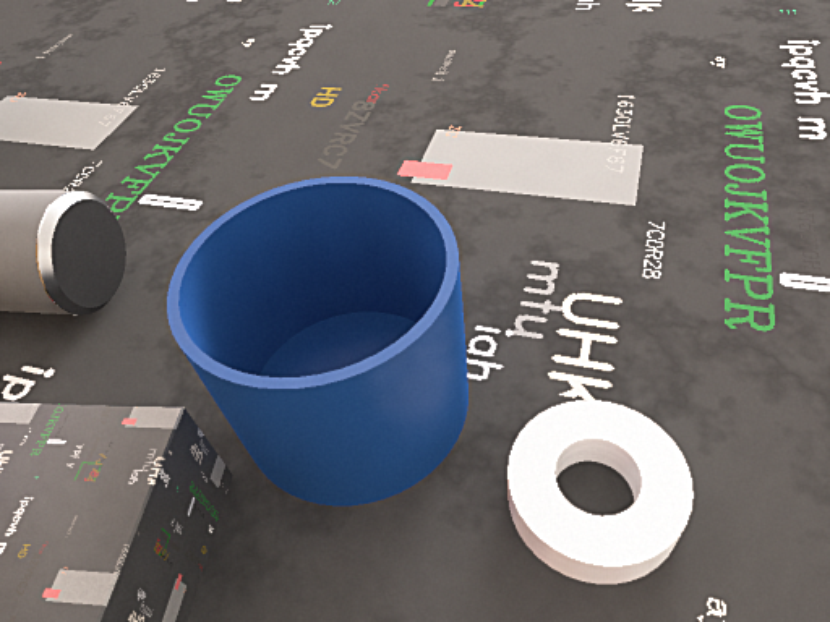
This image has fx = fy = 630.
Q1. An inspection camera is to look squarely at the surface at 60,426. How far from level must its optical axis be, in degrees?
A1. 90

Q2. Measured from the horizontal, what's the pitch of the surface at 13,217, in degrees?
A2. 14

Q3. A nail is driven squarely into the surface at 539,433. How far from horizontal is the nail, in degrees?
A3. 90

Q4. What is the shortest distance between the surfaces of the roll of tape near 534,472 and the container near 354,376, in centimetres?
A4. 2.7

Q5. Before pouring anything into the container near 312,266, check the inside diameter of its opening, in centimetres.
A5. 9.9

